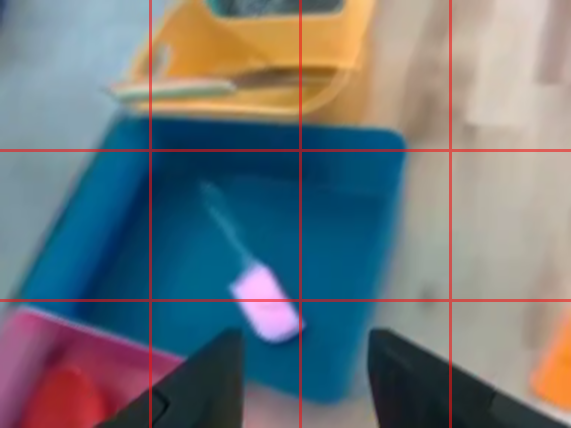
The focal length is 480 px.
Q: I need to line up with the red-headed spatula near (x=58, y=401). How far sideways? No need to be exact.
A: 17 cm left
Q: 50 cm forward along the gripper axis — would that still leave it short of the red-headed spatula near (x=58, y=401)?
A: No
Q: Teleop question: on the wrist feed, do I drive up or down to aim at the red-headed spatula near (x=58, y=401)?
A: Down
